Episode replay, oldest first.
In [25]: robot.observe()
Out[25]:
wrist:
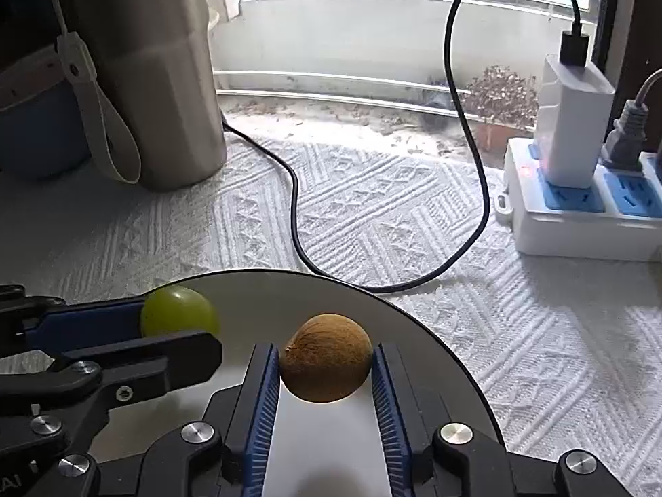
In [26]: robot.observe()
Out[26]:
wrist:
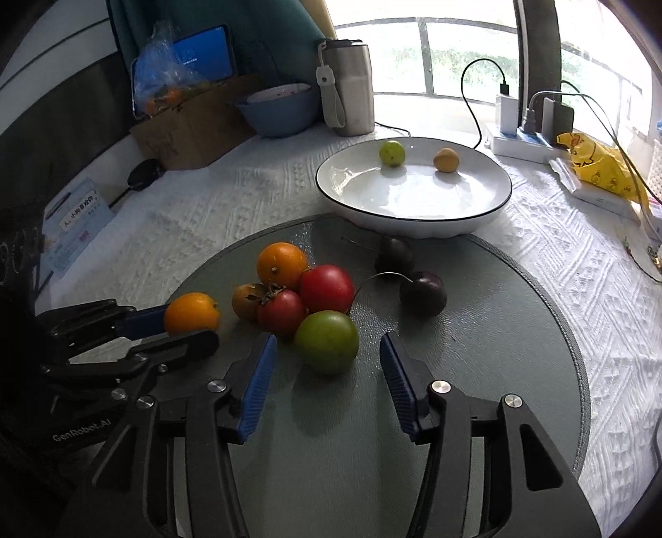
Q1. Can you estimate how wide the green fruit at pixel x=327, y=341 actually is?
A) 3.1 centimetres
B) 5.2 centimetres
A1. A) 3.1 centimetres

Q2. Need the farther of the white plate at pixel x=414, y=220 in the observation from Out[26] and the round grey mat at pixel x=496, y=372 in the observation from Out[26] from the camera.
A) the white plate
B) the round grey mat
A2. A) the white plate

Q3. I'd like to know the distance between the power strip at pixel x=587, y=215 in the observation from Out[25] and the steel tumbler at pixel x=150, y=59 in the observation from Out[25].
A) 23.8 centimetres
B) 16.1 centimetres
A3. A) 23.8 centimetres

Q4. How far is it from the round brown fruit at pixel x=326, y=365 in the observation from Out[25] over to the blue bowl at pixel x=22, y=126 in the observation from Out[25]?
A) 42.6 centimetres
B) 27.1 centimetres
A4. B) 27.1 centimetres

